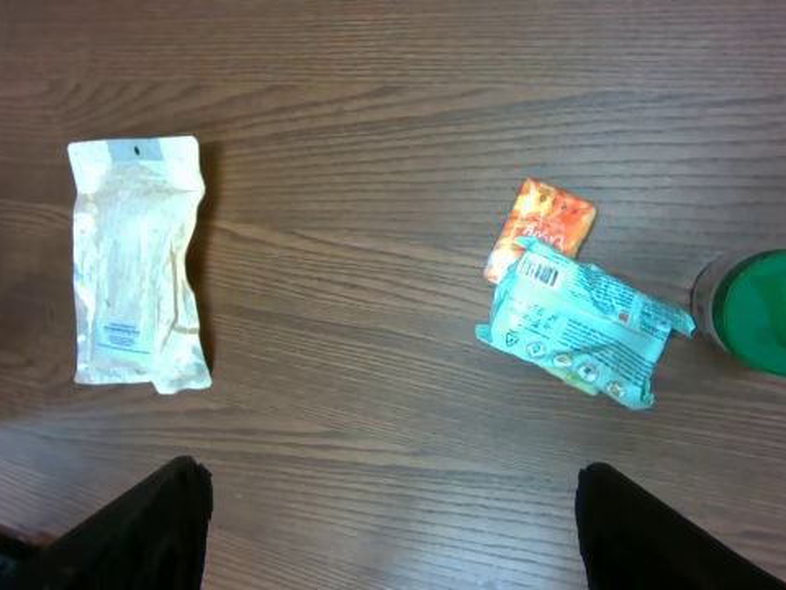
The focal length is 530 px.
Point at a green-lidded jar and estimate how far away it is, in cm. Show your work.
Pixel: (778, 302)
Edge pixels: (781, 251), (781, 374)
Span in pixels = 374 - 251 = 123 px
Real span ≈ 6.4 cm
Distance from the camera = focal length × real span / span in pixels = 530 × 6.4 / 123 = 27.6 cm
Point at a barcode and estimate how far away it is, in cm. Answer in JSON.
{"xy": [534, 269], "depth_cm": 34.7}
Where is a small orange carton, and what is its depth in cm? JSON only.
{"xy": [552, 215], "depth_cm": 35.8}
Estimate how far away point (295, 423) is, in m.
0.460
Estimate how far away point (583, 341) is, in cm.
33.6
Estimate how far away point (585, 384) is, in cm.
35.7
